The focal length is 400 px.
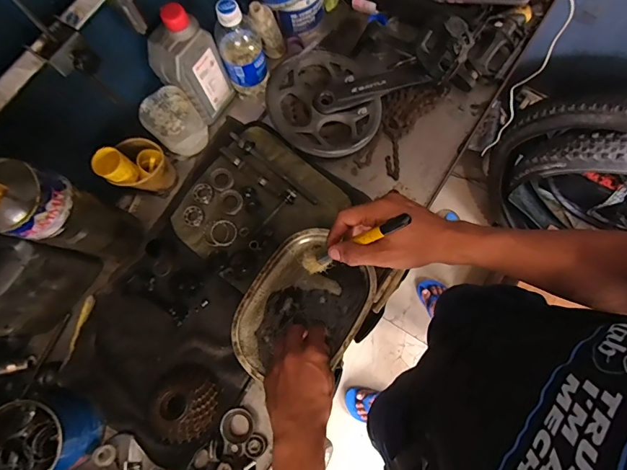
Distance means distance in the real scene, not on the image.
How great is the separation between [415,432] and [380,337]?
0.888 m

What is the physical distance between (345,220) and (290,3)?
14.80 inches

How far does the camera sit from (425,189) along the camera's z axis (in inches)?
24.03

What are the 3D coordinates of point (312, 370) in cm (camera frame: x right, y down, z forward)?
(0.1, 15.3, 45.5)

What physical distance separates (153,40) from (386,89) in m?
0.336

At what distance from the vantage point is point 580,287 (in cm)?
38.8

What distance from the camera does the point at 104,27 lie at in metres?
0.495

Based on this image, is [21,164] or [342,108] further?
[342,108]

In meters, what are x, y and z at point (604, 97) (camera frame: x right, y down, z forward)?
(0.794, -0.376, 1.036)

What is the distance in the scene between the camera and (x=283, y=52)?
0.693 meters

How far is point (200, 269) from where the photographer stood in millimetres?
618

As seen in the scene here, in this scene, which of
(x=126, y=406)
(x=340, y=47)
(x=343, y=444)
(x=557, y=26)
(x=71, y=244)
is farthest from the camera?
(x=343, y=444)

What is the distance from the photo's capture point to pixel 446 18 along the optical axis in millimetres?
539

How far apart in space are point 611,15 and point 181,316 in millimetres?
1075

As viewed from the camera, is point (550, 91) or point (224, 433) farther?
point (550, 91)

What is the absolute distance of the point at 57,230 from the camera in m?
0.467

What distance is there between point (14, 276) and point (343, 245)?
37.4cm

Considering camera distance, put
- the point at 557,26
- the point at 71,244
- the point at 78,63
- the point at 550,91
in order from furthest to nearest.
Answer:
the point at 550,91 → the point at 557,26 → the point at 71,244 → the point at 78,63

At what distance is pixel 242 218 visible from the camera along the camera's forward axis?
0.625m

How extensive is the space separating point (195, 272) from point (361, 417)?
3.060 feet

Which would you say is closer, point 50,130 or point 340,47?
point 50,130

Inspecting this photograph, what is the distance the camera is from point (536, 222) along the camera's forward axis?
132.1cm

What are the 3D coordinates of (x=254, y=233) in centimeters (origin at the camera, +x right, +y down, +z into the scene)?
(-8.6, -0.3, 61.0)
